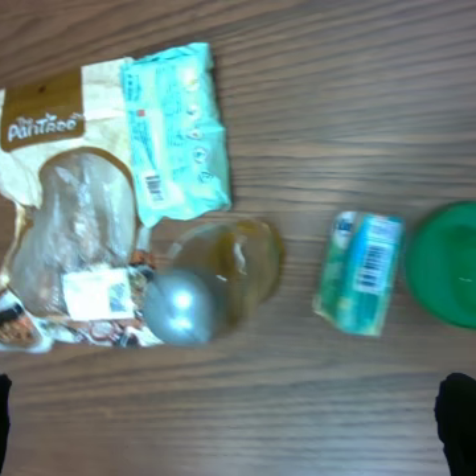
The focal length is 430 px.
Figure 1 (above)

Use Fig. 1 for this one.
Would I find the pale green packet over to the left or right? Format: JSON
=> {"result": "right"}
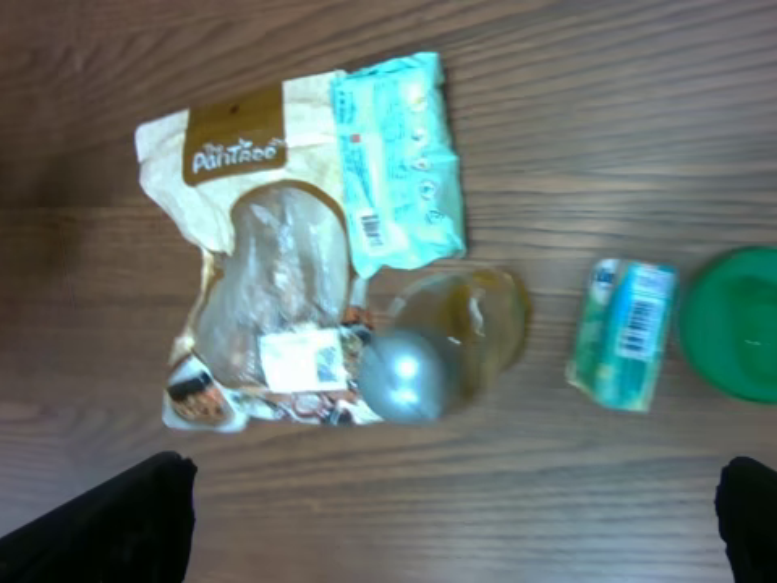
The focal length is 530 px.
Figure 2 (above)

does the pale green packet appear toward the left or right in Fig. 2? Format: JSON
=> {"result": "right"}
